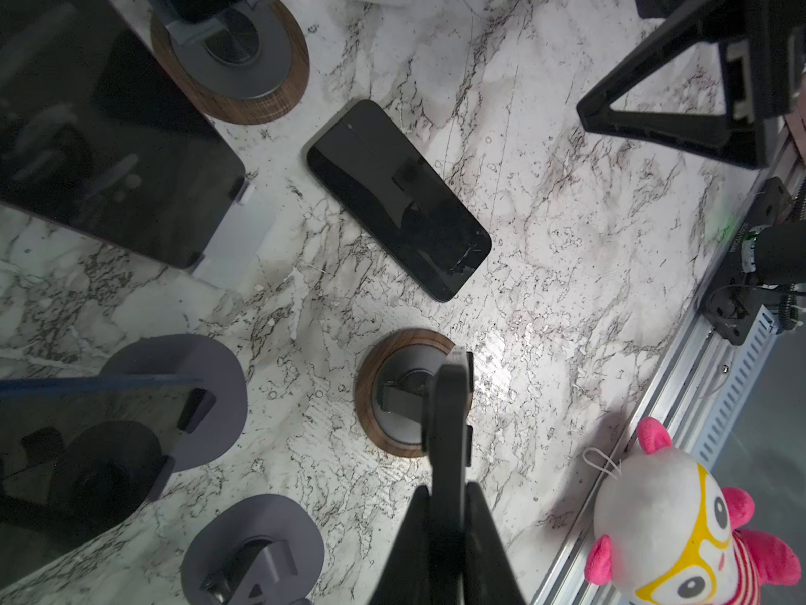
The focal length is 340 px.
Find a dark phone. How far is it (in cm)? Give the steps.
Position in the image: (363, 158)
Edge pixels: (369, 232), (434, 172)
Span in pixels = √((434 - 369)² + (232 - 172)²) = 88 px
Real span ≈ 7.0 cm
Distance from the camera = focal length · real span / span in pixels = 340 · 7.0 / 88 = 27.0 cm
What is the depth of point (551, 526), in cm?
31.0
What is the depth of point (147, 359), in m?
0.215
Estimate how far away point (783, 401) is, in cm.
42.0
